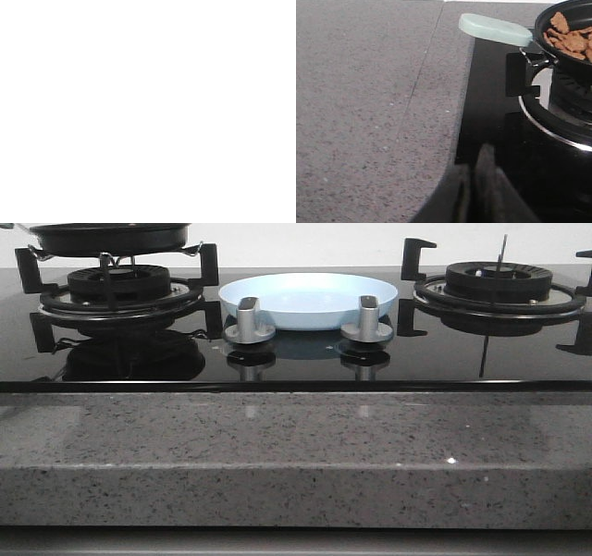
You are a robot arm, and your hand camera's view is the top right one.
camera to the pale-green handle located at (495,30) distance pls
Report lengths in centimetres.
It's 33.2 cm away.
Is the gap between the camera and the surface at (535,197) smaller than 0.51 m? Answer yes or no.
yes
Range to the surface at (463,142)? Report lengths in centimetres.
It's about 39.6 cm away.
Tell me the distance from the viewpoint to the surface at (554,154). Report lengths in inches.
Looks like 14.6 in.
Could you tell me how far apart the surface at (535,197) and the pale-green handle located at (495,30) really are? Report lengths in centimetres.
13.8 cm
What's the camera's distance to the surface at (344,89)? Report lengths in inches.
I'd estimate 19.1 in.
